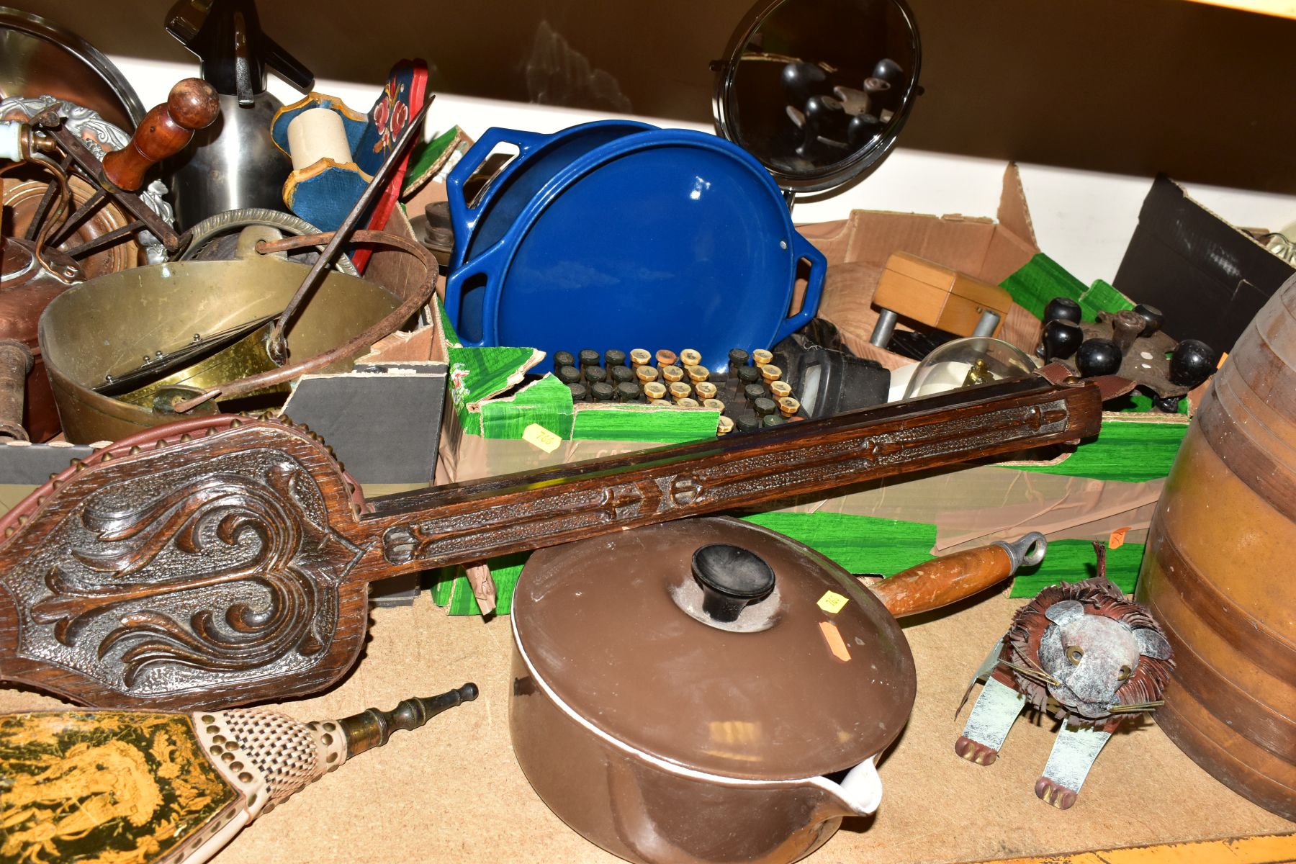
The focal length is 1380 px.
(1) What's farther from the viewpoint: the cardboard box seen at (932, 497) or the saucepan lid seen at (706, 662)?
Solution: The cardboard box.
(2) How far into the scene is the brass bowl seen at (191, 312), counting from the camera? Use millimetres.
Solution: 860 mm.
